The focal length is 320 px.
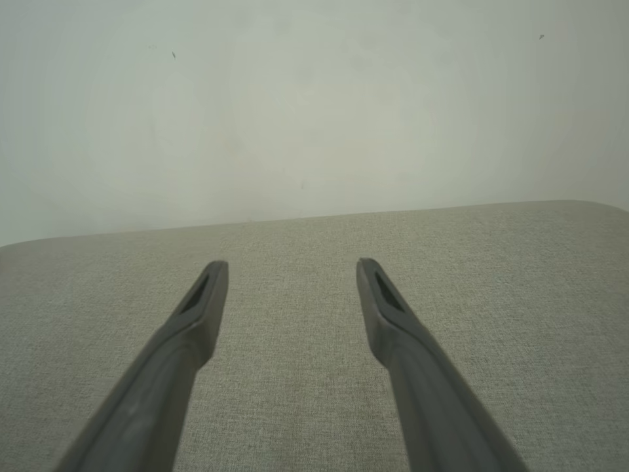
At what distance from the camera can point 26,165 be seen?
60.5cm

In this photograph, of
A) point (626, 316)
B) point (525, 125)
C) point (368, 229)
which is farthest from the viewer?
point (525, 125)

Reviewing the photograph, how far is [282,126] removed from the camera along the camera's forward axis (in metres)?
0.54

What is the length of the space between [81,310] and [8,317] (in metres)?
0.09

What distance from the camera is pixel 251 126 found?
542 mm

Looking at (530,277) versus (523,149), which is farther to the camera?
(523,149)

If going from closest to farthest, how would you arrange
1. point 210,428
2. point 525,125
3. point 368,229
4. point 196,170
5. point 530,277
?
point 210,428
point 530,277
point 368,229
point 525,125
point 196,170

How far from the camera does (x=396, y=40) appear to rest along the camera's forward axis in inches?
18.36

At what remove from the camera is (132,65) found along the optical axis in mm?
507

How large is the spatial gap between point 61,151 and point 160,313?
50.6cm

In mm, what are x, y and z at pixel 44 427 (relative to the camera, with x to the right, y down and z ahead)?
(-192, 136, 214)

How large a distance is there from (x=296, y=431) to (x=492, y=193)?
0.53m

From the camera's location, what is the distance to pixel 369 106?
0.51 metres

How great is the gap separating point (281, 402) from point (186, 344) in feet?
0.52

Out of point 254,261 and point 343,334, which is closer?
point 343,334

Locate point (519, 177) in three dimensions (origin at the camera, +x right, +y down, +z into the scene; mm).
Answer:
(347, -99, 547)

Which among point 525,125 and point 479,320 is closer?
point 479,320

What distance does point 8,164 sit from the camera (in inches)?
23.96

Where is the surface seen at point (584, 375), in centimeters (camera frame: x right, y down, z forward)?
(17.4, 9.0, 20.6)

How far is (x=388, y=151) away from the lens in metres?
0.55

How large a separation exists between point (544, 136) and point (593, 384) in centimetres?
44.4

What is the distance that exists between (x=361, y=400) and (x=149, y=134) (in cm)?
55.8

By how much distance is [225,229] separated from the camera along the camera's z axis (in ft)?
1.50
